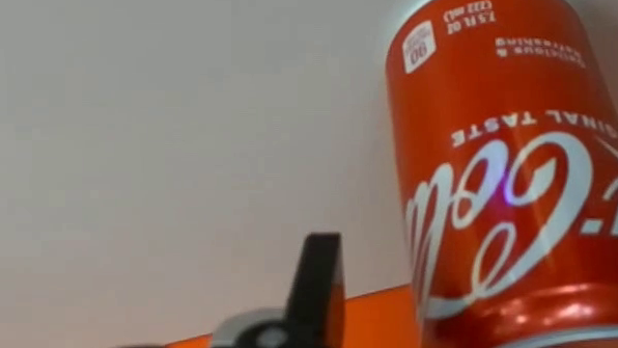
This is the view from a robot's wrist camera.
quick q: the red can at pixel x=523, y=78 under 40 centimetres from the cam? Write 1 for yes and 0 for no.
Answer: 1
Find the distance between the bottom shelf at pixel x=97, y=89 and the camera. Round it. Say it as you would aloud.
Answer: Twenty-two centimetres.
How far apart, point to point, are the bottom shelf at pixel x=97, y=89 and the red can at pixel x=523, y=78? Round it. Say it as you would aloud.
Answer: Twelve centimetres.
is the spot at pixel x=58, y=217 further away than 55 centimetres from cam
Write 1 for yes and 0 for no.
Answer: 0
